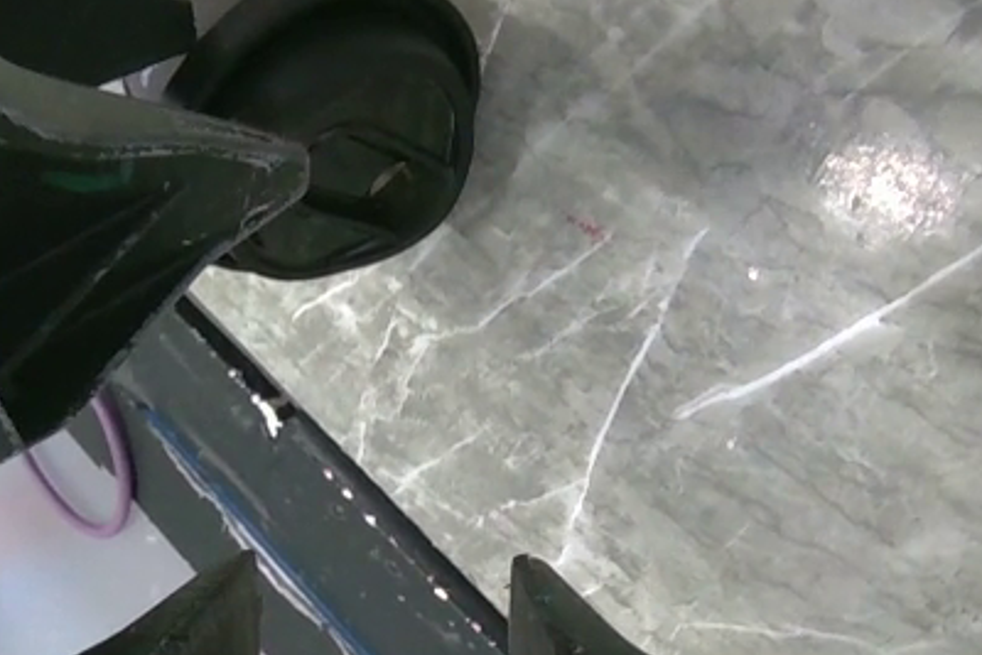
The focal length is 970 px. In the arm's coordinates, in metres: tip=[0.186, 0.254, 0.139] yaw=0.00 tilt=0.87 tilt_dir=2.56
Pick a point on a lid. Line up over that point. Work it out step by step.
Lid: pixel (354, 84)
Going straight down, the gripper lands at: (769, 376)
Error right in the picture ≈ -0.079 m
Error up in the picture ≈ 0.064 m
Picture right, in the arm's axes = (cos(yaw), sin(yaw)) = (cos(0.00), sin(0.00)) = (1.000, 0.000)
Picture up, in the arm's axes = (-sin(yaw), cos(yaw)) = (0.000, 1.000)
Move = error right * picture right + error up * picture up = -0.079 * (1.000, 0.000) + 0.064 * (0.000, 1.000) = (-0.079, 0.064) m
New position = tip + move = (0.186, 0.254) + (-0.079, 0.064) = (0.107, 0.318) m
Distance to move = sqrt((-0.079)^2 + 0.064^2) = 0.102 m
Lined up before the move (within 0.02 m)? 0.102 >= 0.02, so no
